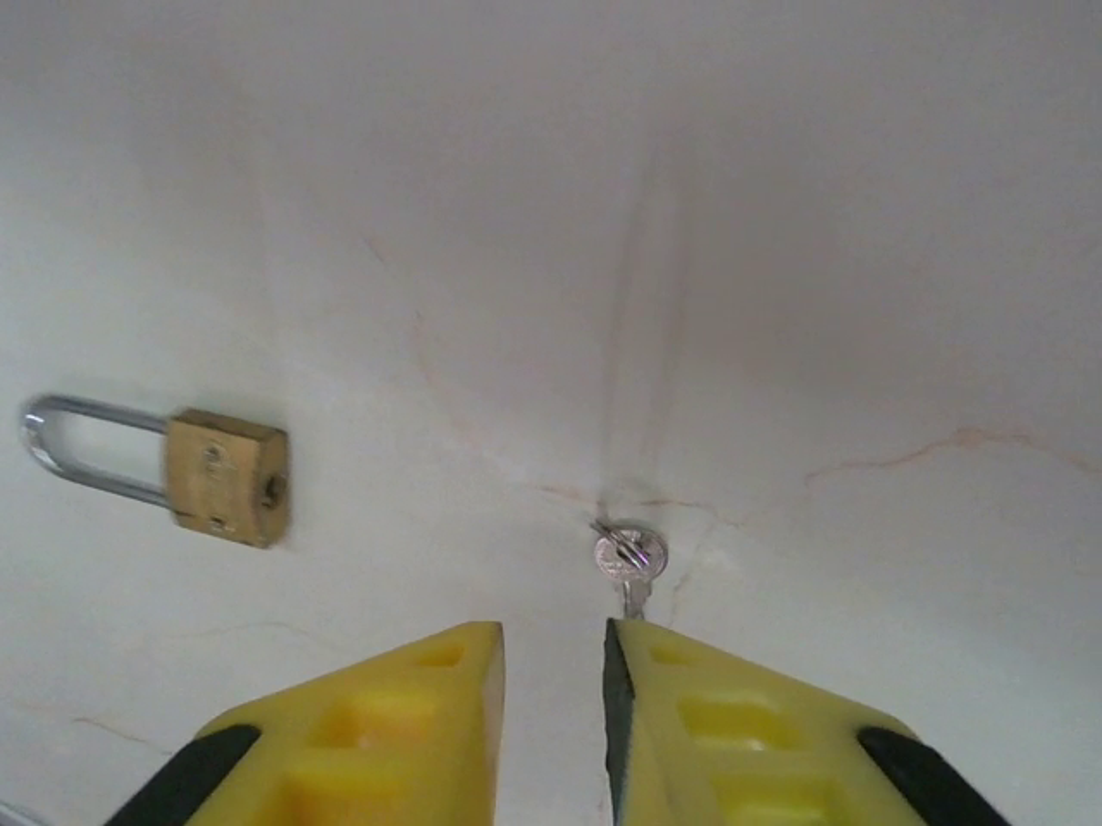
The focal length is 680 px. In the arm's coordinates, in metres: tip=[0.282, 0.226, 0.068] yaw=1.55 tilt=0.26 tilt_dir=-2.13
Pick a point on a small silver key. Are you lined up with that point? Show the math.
Small silver key: pixel (625, 556)
Spot straight below the gripper: (614, 489)
Offset right in the image ≈ 0.003 m
Offset up in the image ≈ -0.016 m
Image right, in the arm's axes = (cos(yaw), sin(yaw)) = (cos(1.55), sin(1.55)) = (0.021, 1.000)
Image up, in the arm's axes = (-sin(yaw), cos(yaw)) = (-1.000, 0.021)
Move = offset right × image right + offset up × image up = 0.003 × (0.021, 1.000) + (-0.016) × (-1.000, 0.021) = (0.016, 0.003) m
New position = tip + move = (0.282, 0.226) + (0.016, 0.003) = (0.298, 0.229) m
Length of the move = √(0.016² + 0.003²) = 0.016 m
Lined up (within 0.02 m)? 0.016 < 0.02, so yes
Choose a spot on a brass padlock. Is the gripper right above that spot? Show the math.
Brass padlock: pixel (226, 477)
Spot straight below the gripper: (614, 489)
Offset right in the image ≈ -0.087 m
Offset up in the image ≈ -0.002 m
Image right, in the arm's axes = (cos(yaw), sin(yaw)) = (cos(1.55), sin(1.55)) = (0.021, 1.000)
Image up, in the arm's axes = (-sin(yaw), cos(yaw)) = (-1.000, 0.021)
Move = offset right × image right + offset up × image up = -0.087 × (0.021, 1.000) + (-0.002) × (-1.000, 0.021) = (0.000, -0.087) m
New position = tip + move = (0.282, 0.226) + (0.000, -0.087) = (0.282, 0.139) m
Length of the move = √(0.000² + (-0.087)²) = 0.087 m
Lined up (within 0.02 m)? 0.087 ≥ 0.02, so no
